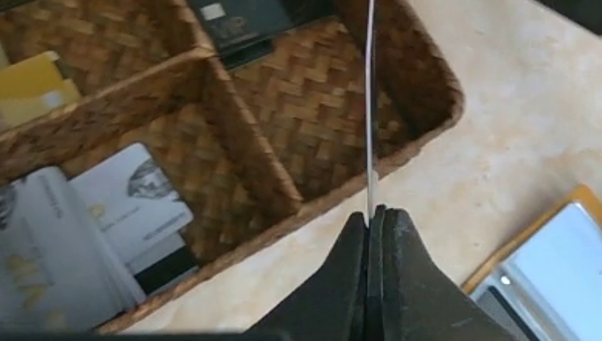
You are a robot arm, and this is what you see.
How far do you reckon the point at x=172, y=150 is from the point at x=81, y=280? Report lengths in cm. 8.6
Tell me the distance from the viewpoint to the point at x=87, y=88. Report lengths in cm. 39.0
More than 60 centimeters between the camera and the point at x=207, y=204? no
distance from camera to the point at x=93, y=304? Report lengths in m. 0.346
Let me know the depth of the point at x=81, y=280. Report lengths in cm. 34.9
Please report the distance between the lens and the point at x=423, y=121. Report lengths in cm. 40.1
